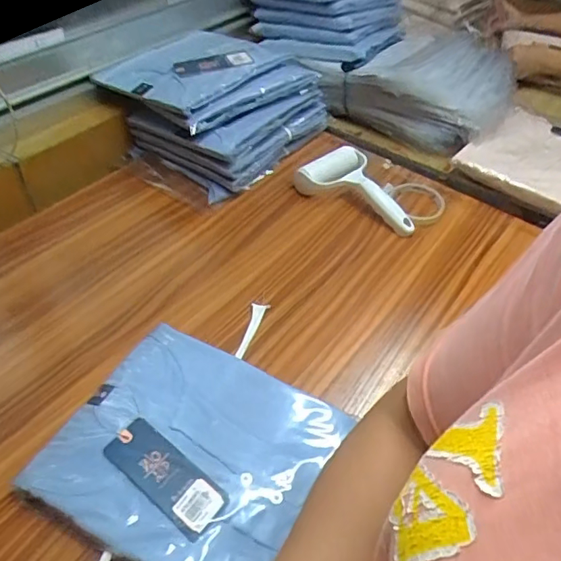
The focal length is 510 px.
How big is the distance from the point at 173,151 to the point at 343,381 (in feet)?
1.467

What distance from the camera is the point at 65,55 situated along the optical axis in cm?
78.6

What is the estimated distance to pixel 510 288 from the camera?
0.265 metres

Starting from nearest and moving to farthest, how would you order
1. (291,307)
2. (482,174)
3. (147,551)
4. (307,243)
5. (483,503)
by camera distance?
(483,503) < (147,551) < (291,307) < (307,243) < (482,174)

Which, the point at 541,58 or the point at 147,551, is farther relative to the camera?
the point at 541,58

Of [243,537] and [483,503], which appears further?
[243,537]

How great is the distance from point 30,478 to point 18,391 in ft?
0.413

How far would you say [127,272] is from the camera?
67.0 centimetres

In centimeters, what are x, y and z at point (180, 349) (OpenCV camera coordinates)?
(-10.6, 7.3, 54.3)

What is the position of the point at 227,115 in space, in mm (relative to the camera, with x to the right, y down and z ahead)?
(-77, -239, 740)

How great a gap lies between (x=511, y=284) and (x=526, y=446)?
0.372 feet

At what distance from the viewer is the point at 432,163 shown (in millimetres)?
884

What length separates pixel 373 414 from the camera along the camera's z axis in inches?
13.64

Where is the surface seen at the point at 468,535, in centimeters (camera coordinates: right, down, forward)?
(6.4, 8.7, 17.4)

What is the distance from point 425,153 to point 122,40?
1.753ft

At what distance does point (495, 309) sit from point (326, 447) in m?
0.272

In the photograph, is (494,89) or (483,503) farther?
(494,89)

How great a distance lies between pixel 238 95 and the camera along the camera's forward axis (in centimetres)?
75.6

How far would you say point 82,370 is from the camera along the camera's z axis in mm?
562

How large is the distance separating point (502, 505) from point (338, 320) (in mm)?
470

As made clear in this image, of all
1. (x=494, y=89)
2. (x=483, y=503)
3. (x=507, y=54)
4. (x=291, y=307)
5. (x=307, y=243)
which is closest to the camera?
(x=483, y=503)

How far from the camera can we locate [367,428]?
1.120 ft

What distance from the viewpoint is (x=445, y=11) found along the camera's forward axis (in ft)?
4.039
